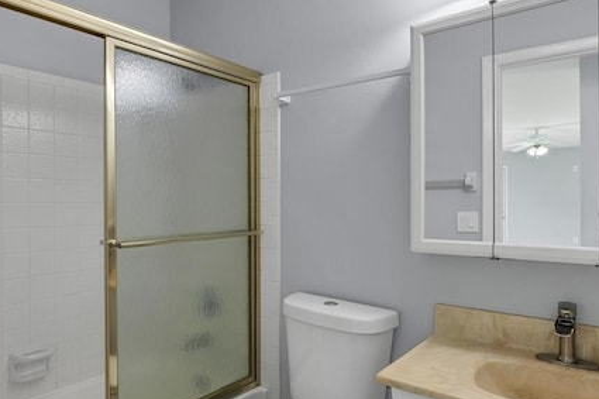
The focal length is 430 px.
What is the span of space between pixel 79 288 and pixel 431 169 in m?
1.89

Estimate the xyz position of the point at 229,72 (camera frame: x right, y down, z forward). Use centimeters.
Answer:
(-32, -58, 194)

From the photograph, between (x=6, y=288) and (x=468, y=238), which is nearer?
(x=468, y=238)

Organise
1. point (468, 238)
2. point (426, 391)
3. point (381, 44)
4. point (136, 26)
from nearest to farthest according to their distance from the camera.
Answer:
point (426, 391) → point (468, 238) → point (381, 44) → point (136, 26)

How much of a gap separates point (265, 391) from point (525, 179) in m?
1.48

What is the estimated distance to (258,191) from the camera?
2101 millimetres

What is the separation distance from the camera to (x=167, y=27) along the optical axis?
2609 mm

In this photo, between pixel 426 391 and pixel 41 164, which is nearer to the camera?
pixel 426 391

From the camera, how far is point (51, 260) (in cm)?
212

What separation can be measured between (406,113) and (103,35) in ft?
3.71

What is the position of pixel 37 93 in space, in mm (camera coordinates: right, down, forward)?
(-1306, -525, 2069)

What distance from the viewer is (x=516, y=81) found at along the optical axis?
137 cm

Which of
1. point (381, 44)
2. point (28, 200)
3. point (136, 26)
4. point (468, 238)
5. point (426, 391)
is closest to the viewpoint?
point (426, 391)

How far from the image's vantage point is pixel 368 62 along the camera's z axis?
69.5 inches

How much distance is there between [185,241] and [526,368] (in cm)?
128

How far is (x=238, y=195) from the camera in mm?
2032

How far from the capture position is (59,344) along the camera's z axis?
83.6 inches

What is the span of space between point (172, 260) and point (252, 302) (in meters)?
0.54

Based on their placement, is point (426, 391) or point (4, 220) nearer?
point (426, 391)

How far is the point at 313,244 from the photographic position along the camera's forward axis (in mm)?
1911

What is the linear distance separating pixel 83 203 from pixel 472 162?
1.94 metres

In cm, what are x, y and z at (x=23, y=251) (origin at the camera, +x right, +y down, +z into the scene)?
(-135, 25, 201)

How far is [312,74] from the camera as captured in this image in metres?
1.94
